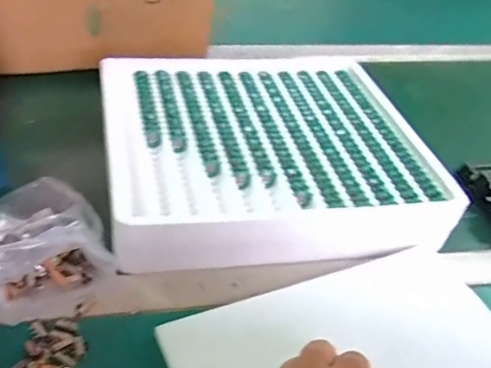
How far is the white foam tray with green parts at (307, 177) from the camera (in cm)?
53.8
